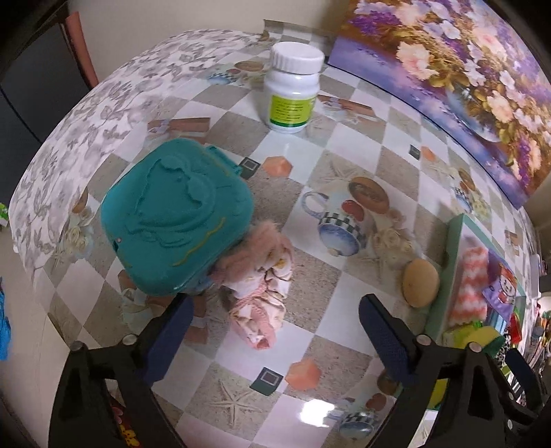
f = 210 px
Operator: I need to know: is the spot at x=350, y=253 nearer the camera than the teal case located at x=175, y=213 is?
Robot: No.
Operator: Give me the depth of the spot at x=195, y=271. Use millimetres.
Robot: 98 millimetres.
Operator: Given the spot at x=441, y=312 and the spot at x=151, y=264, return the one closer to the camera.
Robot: The spot at x=151, y=264.
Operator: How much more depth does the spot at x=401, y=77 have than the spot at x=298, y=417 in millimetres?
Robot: 116 millimetres.
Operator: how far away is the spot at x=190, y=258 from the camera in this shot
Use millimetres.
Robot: 94 millimetres.
